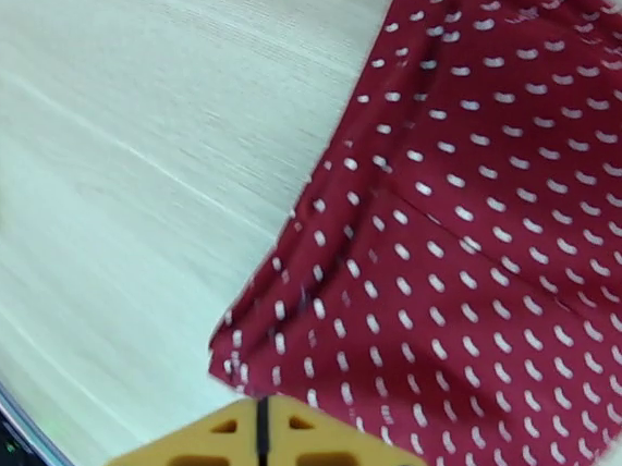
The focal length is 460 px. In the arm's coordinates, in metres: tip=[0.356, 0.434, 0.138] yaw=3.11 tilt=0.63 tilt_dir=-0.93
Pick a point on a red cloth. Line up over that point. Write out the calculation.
Red cloth: at (462, 291)
Where the gripper would land: (356, 316)
Error right in the picture ≈ 0.041 m
Error up in the picture ≈ 0.012 m
Picture right, in the arm's axes = (cos(yaw), sin(yaw)) = (cos(3.11), sin(3.11)) = (-1.000, 0.032)
Picture up, in the arm's axes = (-sin(yaw), cos(yaw)) = (-0.032, -1.000)
Move = error right × picture right + error up × picture up = 0.041 × (-1.000, 0.032) + 0.012 × (-0.032, -1.000) = (-0.041, -0.011) m
Target = tip + move = (0.356, 0.434) + (-0.041, -0.011) = (0.315, 0.423) m
Length of the move = √((-0.041)² + (-0.011)²) = 0.042 m
Lined up before moving (within 0.02 m)? 0.042 ≥ 0.02, so no
